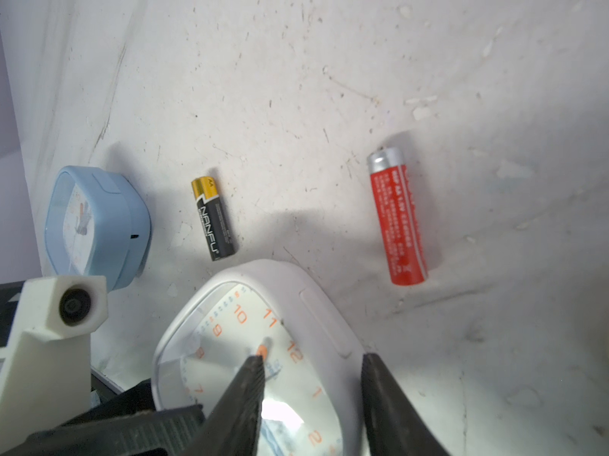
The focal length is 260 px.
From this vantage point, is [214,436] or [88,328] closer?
[214,436]

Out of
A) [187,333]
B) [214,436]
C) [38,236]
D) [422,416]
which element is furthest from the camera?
[38,236]

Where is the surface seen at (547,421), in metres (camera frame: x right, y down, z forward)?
(0.082, 0.061, 0.085)

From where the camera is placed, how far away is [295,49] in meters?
0.122

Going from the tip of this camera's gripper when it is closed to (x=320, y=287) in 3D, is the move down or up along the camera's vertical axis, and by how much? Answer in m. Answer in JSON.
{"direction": "up", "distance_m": 0.021}

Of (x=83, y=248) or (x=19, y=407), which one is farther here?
(x=83, y=248)

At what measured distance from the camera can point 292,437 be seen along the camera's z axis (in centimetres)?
11.0

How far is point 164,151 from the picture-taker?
199 mm

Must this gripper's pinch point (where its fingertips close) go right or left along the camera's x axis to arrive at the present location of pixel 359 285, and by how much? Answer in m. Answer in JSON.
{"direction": "right", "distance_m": 0.023}

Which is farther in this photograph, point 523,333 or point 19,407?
point 19,407

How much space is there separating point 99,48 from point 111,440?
29.8 centimetres

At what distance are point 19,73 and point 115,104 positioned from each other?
0.369m

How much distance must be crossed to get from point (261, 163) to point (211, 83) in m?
0.062

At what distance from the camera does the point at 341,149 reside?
0.115 m

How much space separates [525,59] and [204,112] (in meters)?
0.161

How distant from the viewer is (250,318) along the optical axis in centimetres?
11.5

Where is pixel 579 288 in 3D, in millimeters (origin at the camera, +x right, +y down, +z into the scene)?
(84, 17, 76)

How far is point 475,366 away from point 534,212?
0.184 feet

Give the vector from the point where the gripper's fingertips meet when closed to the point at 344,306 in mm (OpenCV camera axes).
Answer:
(16, -13, 29)

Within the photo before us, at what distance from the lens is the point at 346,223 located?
119 millimetres

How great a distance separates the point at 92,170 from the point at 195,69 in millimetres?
131

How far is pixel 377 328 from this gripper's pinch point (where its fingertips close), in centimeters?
3.7

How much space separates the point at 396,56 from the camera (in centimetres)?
9.8

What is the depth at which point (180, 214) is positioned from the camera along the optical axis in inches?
7.72

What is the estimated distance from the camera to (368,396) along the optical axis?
0.284 ft

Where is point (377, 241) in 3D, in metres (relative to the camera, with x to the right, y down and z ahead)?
(0.032, 0.006, 0.111)

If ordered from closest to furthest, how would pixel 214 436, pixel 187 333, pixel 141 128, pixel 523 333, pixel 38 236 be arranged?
pixel 214 436 < pixel 523 333 < pixel 187 333 < pixel 141 128 < pixel 38 236
